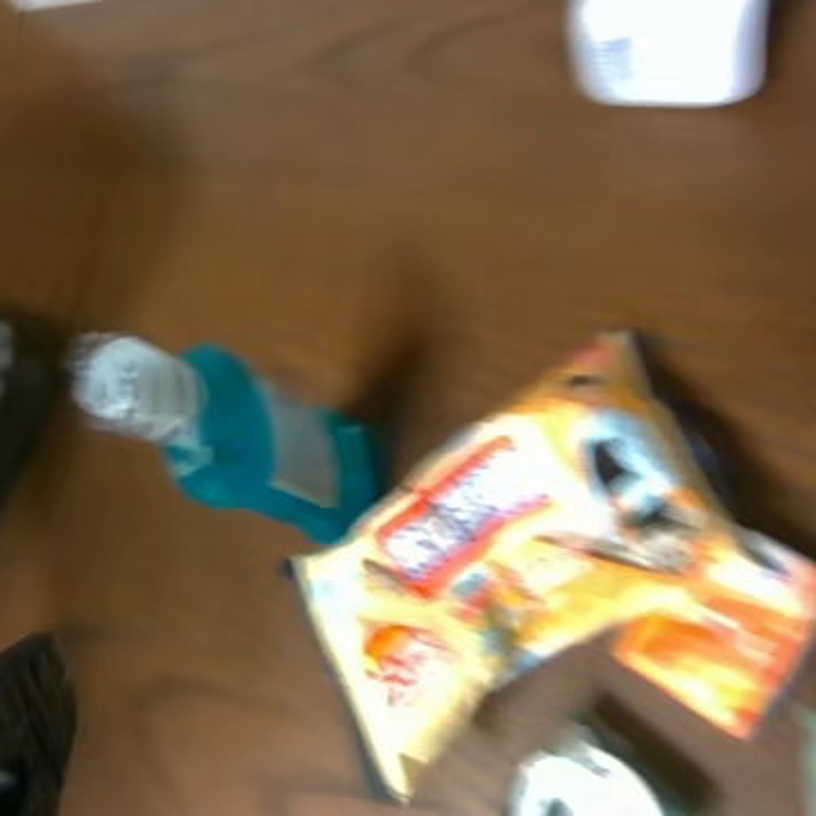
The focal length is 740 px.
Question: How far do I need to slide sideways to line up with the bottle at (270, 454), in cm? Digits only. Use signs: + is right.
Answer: -6.9

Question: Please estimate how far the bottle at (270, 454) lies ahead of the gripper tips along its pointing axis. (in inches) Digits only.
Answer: 8.5

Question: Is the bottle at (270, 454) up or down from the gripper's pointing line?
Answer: down

